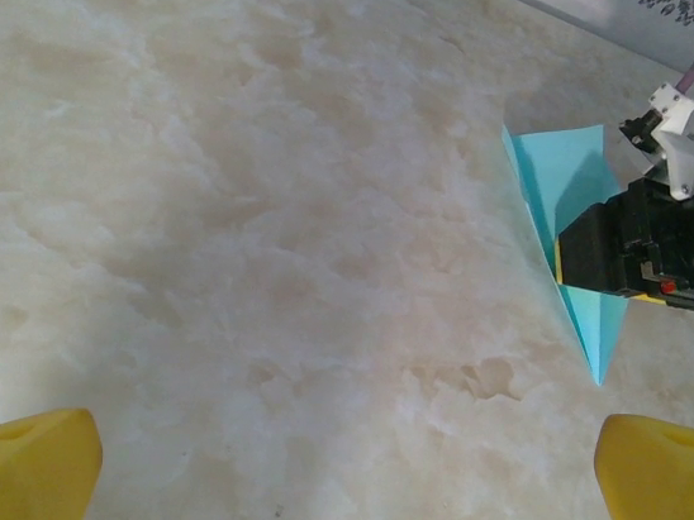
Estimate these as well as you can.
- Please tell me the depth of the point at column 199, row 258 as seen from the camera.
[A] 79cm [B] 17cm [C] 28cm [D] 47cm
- C
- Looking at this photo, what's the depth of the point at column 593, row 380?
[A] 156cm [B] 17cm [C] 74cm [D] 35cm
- D
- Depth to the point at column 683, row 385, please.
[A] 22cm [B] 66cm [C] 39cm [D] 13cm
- C
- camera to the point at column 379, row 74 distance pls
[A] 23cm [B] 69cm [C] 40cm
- C
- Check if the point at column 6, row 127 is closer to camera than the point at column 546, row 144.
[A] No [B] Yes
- B
